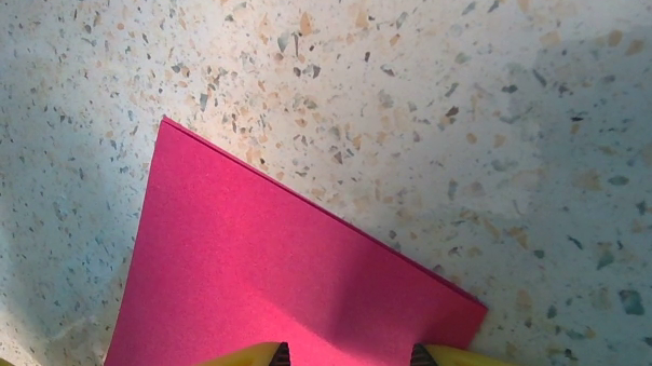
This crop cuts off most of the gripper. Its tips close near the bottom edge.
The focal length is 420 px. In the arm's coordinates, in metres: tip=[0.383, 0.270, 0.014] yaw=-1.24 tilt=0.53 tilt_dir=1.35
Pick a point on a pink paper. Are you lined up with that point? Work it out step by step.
Pink paper: at (241, 266)
Spot straight below the gripper: (363, 352)
Gap right in the picture ≈ -0.035 m
Gap up in the picture ≈ 0.015 m
Picture right, in the arm's axes = (cos(yaw), sin(yaw)) = (cos(-1.24), sin(-1.24)) = (0.325, -0.946)
Picture up, in the arm's axes = (-sin(yaw), cos(yaw)) = (0.946, 0.325)
Move = gap right × picture right + gap up × picture up = -0.035 × (0.325, -0.946) + 0.015 × (0.946, 0.325) = (0.003, 0.038) m
Target = tip + move = (0.383, 0.270) + (0.003, 0.038) = (0.386, 0.308) m
Length of the move = √(0.003² + 0.038²) = 0.038 m
Lined up (within 0.02 m)? 0.038 ≥ 0.02, so no
